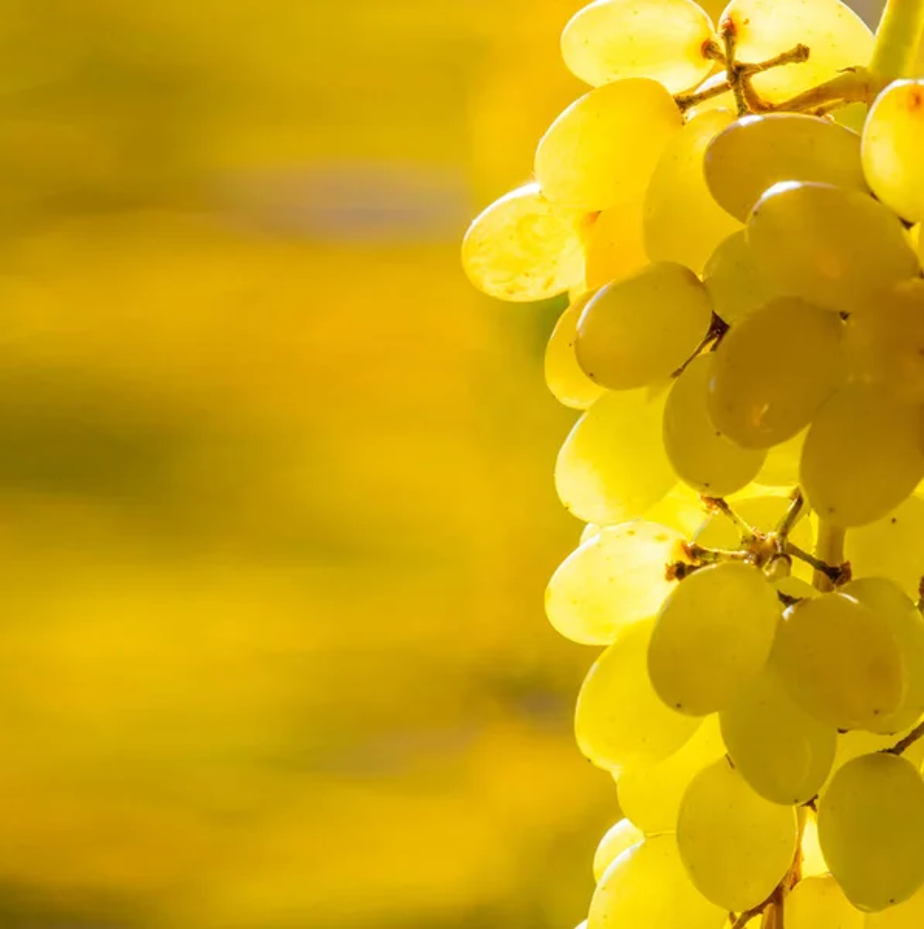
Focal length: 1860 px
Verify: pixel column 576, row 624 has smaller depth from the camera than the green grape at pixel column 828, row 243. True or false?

False

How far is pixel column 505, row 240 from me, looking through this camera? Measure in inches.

12.7 inches

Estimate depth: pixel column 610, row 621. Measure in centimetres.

31.1 centimetres

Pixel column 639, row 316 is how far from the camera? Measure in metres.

0.276 metres

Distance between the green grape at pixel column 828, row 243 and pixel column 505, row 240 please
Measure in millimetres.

82 millimetres

